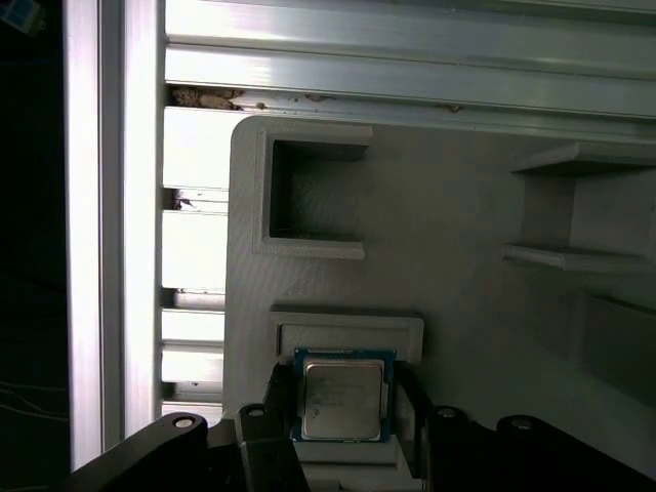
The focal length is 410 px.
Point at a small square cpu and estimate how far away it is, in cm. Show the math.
Location: (344, 392)
Edges: (299, 394), (390, 396)
Apparent span = √((390 - 299)² + (396 - 394)²) = 91 px
Actual span ≈ 3.4 cm
Depth = focal length · actual span / apparent span = 410 · 3.4 / 91 = 15.3 cm
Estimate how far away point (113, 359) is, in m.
0.167
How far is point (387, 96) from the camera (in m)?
0.160
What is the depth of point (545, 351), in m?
0.166
